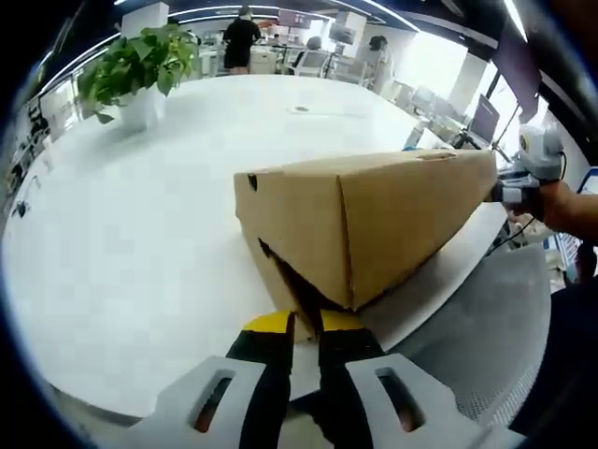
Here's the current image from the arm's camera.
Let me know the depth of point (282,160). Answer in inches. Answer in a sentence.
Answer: From where the picture was taken, point (282,160) is about 13.8 inches away.
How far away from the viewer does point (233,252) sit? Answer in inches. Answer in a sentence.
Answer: The z-distance from the camera to point (233,252) is 8.8 inches.
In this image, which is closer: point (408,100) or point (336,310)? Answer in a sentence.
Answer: Out of point (408,100) and point (336,310), closest to the camera is point (336,310).
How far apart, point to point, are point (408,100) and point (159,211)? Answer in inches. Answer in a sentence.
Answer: Point (408,100) and point (159,211) sit about 199.4 inches from each other.
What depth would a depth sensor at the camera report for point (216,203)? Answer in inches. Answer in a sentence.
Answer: Point (216,203) has a depth from the camera of 10.3 inches.
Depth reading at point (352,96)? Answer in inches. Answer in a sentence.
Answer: The z-distance from the camera to point (352,96) is 31.1 inches.
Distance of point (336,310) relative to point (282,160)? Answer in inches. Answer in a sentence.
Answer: Point (282,160) and point (336,310) are 12.0 inches apart.
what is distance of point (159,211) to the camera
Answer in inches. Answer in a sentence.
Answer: Along the camera's viewing axis, point (159,211) is 9.2 inches out.
